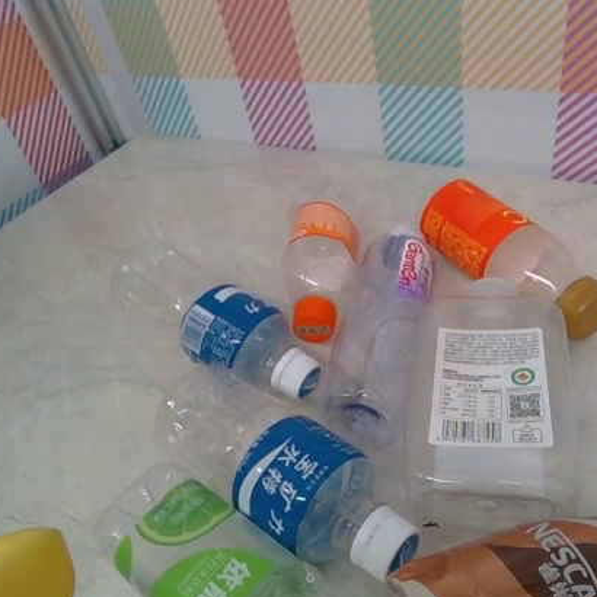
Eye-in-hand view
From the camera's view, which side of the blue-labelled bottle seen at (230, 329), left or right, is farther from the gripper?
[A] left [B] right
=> A
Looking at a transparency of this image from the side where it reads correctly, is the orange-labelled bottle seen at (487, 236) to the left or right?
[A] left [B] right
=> B
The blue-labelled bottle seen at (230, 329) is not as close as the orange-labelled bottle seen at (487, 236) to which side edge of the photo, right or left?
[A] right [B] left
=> A
